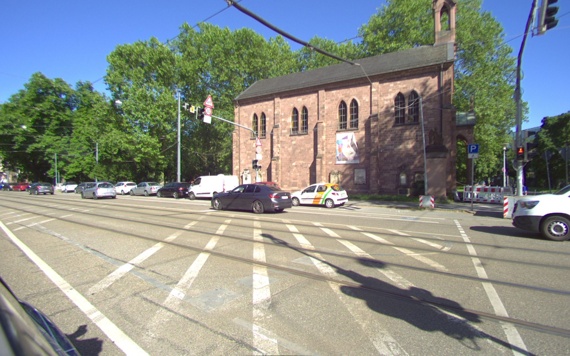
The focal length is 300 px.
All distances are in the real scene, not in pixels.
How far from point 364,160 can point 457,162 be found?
642 cm

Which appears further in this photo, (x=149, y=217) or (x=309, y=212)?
(x=309, y=212)

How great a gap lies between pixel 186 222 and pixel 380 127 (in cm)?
1760

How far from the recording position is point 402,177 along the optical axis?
880 inches

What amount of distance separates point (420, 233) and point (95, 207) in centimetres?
1893

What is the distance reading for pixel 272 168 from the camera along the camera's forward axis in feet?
90.4

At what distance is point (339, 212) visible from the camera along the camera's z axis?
16.0m

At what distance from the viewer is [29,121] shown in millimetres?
49160

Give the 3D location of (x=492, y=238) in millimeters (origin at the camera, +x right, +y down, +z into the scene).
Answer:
(5744, 1616, 8029)

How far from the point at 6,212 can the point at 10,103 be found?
49217 mm

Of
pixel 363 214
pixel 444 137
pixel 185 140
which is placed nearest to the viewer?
pixel 363 214

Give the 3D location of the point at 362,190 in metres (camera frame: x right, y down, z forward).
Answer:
(6.67, 1.07, 24.00)

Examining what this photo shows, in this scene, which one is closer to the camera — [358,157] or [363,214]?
[363,214]

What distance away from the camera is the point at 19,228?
1013cm

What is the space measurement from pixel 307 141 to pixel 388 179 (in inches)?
302

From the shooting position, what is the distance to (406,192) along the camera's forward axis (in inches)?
874

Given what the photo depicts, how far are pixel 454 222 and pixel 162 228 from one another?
1109cm

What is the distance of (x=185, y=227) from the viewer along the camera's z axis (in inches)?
388

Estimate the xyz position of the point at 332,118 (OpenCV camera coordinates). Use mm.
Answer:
(4449, -4871, 25348)

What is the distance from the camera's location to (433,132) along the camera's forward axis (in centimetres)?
1912

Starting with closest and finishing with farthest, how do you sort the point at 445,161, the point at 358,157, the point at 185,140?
1. the point at 445,161
2. the point at 358,157
3. the point at 185,140

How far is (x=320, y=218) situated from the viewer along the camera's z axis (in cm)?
1272

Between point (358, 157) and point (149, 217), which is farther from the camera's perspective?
point (358, 157)
